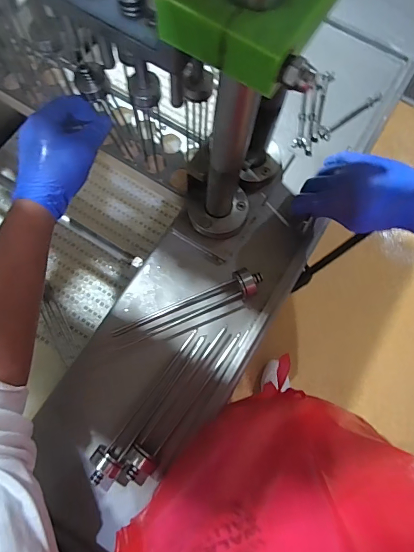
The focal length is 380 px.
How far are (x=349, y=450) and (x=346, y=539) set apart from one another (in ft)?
0.39

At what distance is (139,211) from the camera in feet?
2.24

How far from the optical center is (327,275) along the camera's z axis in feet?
4.92

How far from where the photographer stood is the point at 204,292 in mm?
481

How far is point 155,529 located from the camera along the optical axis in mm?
266

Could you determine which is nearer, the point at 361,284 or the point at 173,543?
the point at 173,543

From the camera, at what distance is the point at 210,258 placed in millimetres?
494

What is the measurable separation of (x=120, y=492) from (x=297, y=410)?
0.719 feet

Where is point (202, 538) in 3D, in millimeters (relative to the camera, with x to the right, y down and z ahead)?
(-3, 175, 251)

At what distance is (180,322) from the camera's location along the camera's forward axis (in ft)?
1.55

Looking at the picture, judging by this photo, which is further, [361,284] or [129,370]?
[361,284]

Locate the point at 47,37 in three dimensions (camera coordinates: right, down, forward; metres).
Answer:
(-0.180, -0.268, 0.423)

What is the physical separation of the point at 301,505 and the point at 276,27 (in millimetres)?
304

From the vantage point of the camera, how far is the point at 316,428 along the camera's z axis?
371mm

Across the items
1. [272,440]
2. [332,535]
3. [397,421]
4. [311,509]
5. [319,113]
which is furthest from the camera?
[397,421]

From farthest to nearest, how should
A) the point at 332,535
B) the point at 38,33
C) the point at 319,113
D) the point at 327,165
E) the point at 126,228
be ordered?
1. the point at 126,228
2. the point at 319,113
3. the point at 327,165
4. the point at 38,33
5. the point at 332,535

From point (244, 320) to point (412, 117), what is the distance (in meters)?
1.87

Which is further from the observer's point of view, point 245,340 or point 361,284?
point 361,284

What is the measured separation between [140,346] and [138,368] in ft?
0.09

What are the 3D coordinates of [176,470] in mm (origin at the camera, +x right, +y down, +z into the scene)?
(-27, 176, 339)

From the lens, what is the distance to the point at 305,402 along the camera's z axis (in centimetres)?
44.8

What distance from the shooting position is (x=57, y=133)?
405 millimetres

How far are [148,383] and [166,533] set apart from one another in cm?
20.5
